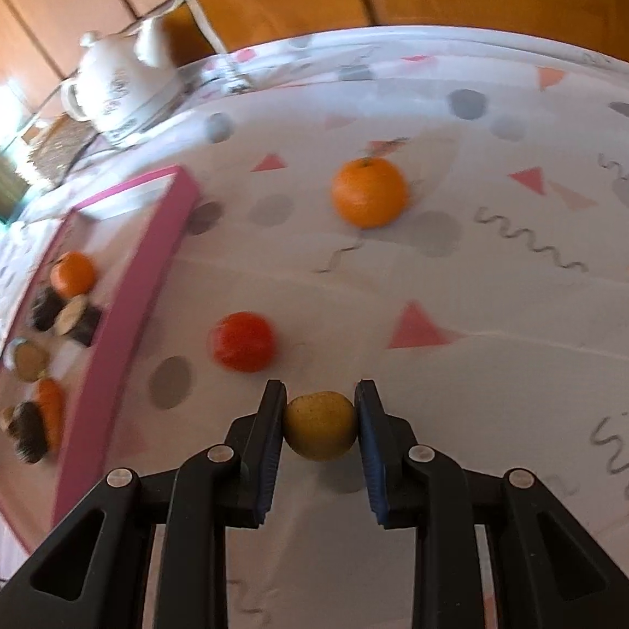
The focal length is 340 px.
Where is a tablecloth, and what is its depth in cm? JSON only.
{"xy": [491, 301], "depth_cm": 14.5}
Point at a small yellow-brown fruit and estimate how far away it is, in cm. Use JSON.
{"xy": [319, 423], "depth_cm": 10.4}
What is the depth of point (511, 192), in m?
0.172
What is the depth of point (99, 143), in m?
0.497
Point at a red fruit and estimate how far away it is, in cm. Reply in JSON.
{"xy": [244, 340], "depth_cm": 14.8}
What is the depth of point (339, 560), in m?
0.106
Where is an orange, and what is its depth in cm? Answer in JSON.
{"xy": [369, 191], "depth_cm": 16.4}
